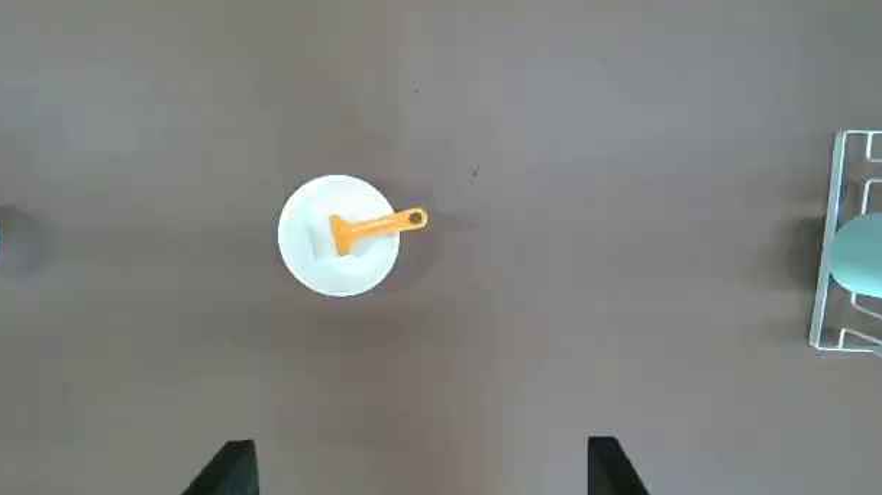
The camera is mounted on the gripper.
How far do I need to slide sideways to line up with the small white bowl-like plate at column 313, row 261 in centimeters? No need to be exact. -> left: 14
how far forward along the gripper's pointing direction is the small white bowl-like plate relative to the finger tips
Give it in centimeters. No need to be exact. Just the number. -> 42
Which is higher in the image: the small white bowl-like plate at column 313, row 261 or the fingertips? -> the small white bowl-like plate at column 313, row 261
